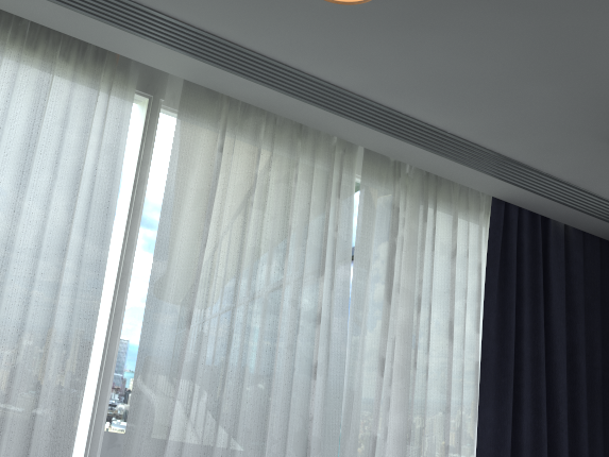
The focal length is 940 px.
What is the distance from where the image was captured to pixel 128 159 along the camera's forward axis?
4204 millimetres

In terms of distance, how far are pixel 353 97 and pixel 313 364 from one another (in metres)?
1.24

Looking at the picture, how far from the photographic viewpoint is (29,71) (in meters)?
3.88

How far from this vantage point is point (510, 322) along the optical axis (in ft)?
17.6

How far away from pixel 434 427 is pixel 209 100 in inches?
79.2

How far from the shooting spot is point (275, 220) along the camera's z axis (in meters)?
4.50

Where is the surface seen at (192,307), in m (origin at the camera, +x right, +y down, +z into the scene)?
(-0.47, 0.33, 4.07)

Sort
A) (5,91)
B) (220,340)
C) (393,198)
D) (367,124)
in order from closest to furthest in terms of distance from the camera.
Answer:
(5,91) < (220,340) < (367,124) < (393,198)

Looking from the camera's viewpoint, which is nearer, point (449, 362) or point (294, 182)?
point (294, 182)

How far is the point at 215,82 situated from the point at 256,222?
692 millimetres

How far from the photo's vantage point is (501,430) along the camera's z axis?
17.1ft

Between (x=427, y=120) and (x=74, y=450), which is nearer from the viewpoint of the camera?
(x=74, y=450)

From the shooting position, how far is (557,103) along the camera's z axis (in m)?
4.02

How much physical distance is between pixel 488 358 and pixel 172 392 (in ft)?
6.47

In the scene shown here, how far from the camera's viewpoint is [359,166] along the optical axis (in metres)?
5.13

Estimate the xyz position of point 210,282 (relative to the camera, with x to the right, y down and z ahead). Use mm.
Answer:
(-412, 231, 4204)

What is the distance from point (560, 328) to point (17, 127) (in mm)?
3340

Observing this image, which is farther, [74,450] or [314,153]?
[314,153]

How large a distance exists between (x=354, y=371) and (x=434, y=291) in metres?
0.75

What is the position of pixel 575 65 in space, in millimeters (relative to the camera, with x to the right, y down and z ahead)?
(1055, -632, 3642)

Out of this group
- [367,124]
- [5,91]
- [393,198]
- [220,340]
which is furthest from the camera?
[393,198]

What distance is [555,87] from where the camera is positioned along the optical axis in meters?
3.87

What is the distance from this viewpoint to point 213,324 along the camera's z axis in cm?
424
